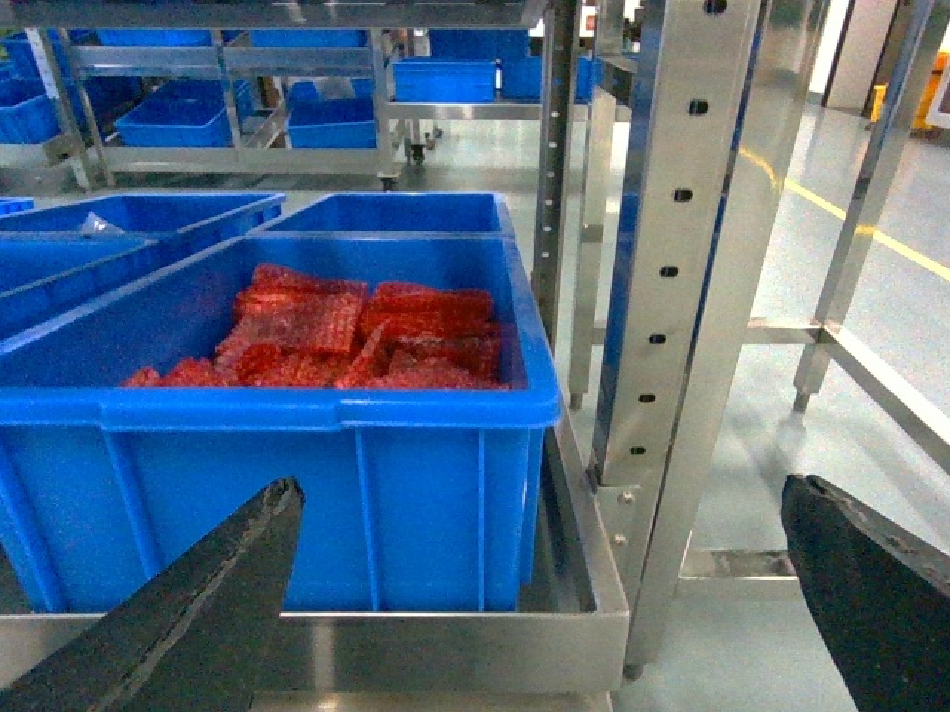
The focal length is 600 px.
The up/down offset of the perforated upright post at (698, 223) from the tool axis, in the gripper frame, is 37 mm down.
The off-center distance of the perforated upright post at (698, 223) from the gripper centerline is 120 mm to the right.
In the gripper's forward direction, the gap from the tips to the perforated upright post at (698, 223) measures 291 mm.
